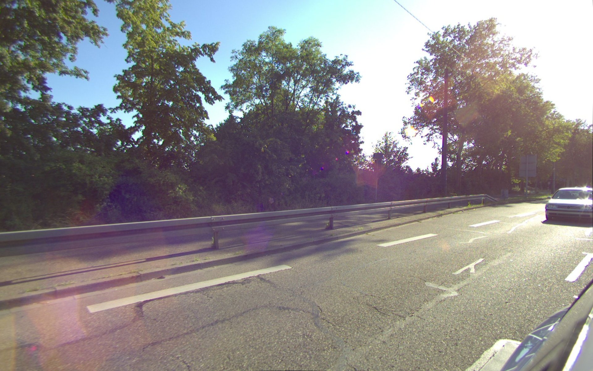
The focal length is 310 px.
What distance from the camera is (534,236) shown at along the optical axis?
8.79 metres

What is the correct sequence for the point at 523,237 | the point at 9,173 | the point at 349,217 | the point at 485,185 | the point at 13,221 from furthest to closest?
the point at 485,185
the point at 349,217
the point at 523,237
the point at 9,173
the point at 13,221

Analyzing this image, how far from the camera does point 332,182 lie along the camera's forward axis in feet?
50.9

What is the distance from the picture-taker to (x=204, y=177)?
1294cm

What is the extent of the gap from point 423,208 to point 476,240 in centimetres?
859

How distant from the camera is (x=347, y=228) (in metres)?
9.24

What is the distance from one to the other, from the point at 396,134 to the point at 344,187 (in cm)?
2288

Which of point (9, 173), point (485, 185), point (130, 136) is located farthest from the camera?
point (485, 185)

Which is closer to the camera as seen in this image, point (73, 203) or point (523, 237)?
point (73, 203)

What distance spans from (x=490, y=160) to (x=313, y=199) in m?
48.6

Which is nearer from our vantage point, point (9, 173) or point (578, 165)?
point (9, 173)

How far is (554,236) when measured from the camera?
855cm

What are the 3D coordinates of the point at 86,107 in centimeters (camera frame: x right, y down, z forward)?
(-629, -218, 937)

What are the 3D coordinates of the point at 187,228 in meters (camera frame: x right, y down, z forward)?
(-1.95, 0.84, 5.70)

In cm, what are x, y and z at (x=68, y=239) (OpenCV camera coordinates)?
(-327, 80, 447)

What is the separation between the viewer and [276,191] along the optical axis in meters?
12.6

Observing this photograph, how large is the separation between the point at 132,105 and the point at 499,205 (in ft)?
76.1

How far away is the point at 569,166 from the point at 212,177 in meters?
89.6

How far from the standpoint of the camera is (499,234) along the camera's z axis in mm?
8978

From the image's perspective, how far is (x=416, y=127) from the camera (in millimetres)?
35174

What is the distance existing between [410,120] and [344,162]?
47.2 feet

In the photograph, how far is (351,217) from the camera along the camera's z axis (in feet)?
37.6

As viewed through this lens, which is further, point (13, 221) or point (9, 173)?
point (9, 173)
